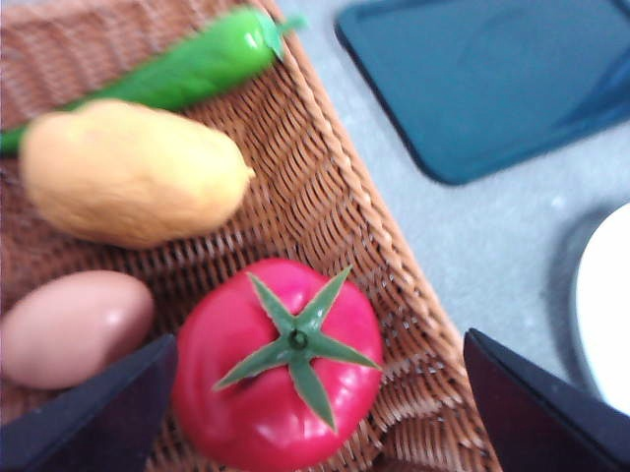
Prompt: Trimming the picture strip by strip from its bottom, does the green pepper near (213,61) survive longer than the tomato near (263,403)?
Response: Yes.

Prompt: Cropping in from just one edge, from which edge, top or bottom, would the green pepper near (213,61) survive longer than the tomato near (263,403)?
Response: Bottom.

